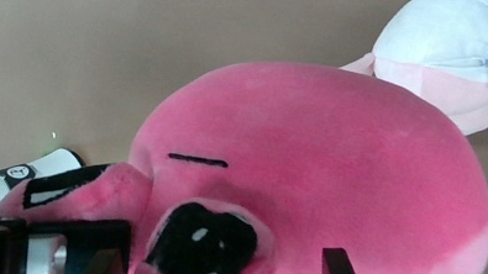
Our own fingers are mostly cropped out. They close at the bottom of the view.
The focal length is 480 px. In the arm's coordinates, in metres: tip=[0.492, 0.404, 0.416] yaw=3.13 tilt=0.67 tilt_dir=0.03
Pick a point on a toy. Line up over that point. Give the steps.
Toy: pixel (267, 164)
Going straight down, the gripper lands at: (221, 267)
Gap right in the picture ≈ -0.010 m, ignoring height (the point only appears right of the landing spot because of the viewpoint)
Gap up in the picture ≈ 0.025 m
Picture right, in the arm's axes = (cos(yaw), sin(yaw)) = (cos(3.13), sin(3.13)) = (-1.000, 0.012)
Picture up, in the arm's axes = (-sin(yaw), cos(yaw)) = (-0.012, -1.000)
Move = gap right * picture right + gap up * picture up = -0.010 * (-1.000, 0.012) + 0.025 * (-0.012, -1.000) = (0.010, -0.025) m
New position = tip + move = (0.492, 0.404) + (0.010, -0.025) = (0.502, 0.379) m
Distance to move = sqrt(0.010^2 + (-0.025)^2) = 0.027 m
Lined up already (within 0.02 m)? 0.027 >= 0.02, so no
